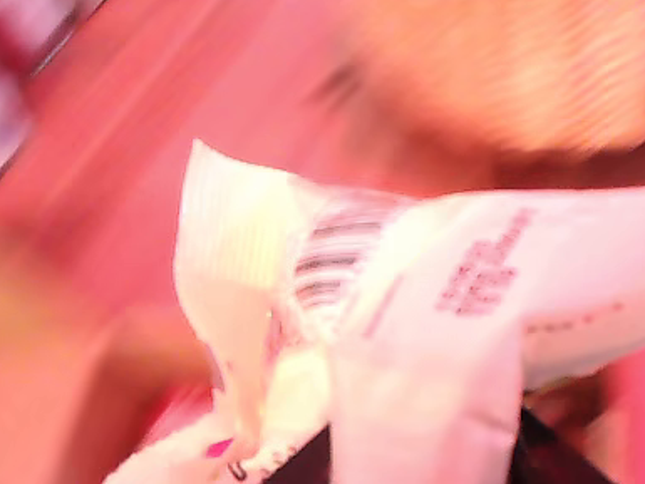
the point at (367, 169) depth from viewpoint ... 16.0 inches
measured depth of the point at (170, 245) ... 16.5 inches
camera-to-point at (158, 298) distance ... 15.7 inches
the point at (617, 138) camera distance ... 13.1 inches
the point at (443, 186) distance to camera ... 15.0 inches
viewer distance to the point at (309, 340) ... 4.7 inches
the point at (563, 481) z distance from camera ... 3.8 inches
